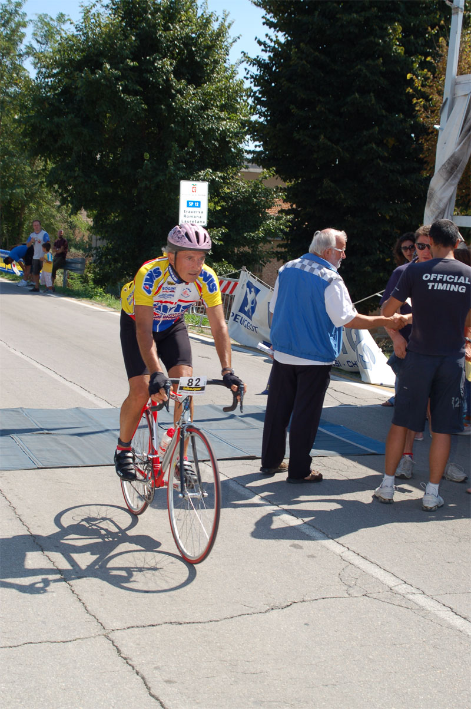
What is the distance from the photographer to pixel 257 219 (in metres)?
28.6

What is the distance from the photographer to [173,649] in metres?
3.28

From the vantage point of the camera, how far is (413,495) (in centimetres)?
583

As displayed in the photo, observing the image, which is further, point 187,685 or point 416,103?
point 416,103

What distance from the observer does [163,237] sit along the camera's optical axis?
94.5 ft

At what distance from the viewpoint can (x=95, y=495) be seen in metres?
5.39

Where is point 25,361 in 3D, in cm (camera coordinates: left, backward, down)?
(322, -1105, 11)

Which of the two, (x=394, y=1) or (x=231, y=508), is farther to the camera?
(x=394, y=1)

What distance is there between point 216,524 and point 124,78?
2501cm

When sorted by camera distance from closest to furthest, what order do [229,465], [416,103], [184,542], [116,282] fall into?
[184,542] → [229,465] → [416,103] → [116,282]

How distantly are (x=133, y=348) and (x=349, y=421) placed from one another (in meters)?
4.07

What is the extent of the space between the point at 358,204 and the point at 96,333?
1142cm

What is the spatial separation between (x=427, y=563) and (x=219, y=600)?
143 cm

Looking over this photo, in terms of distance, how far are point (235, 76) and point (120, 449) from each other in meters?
27.1

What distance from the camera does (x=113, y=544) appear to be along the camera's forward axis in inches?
178

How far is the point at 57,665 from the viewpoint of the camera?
3.09 metres

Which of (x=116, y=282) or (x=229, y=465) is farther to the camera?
(x=116, y=282)

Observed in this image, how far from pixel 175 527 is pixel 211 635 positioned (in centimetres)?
96

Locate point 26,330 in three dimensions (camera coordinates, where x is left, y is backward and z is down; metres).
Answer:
(4.17, -14.43, -0.47)

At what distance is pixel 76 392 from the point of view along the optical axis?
9.05 m

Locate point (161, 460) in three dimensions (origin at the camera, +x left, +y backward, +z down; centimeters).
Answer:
(47, -459, 67)

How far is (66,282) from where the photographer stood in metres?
25.4

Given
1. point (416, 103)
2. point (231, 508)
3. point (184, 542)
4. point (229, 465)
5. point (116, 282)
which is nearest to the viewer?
point (184, 542)
